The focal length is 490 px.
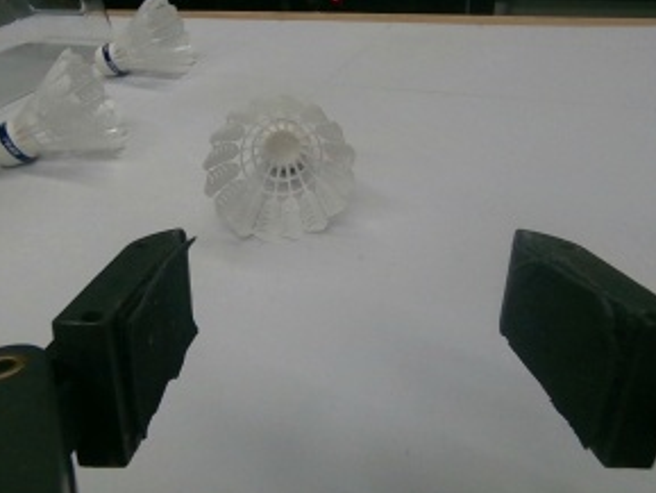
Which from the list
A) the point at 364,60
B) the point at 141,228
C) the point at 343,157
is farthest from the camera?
the point at 364,60

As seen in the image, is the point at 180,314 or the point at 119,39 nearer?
the point at 180,314

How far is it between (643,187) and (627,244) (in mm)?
48

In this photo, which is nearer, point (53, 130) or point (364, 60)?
point (53, 130)

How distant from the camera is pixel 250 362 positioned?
0.169 meters

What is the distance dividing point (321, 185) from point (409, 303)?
0.067 meters

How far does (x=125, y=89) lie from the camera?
388 millimetres

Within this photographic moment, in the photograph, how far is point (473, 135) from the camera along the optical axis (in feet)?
0.934

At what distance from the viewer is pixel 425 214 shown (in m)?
0.228

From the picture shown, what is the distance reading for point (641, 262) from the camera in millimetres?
196

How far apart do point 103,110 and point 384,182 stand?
18.1 cm

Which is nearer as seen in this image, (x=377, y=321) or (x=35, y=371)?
(x=35, y=371)

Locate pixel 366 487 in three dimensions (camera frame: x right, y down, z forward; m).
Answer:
(0.010, 0.065, 0.133)

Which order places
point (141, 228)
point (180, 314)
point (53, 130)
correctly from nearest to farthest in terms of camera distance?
point (180, 314) → point (141, 228) → point (53, 130)

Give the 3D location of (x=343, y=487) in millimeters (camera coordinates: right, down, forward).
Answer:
(4, 66, 133)

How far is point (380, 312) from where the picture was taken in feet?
0.599

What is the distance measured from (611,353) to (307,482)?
0.092 meters

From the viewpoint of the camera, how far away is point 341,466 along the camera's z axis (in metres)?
0.138

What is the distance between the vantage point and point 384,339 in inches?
6.80

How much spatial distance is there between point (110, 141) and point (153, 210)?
8.1 centimetres

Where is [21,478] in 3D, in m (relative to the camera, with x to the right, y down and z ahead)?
(-0.031, 0.023, 0.048)

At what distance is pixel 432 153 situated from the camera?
27.1 cm

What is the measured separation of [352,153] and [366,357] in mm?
87
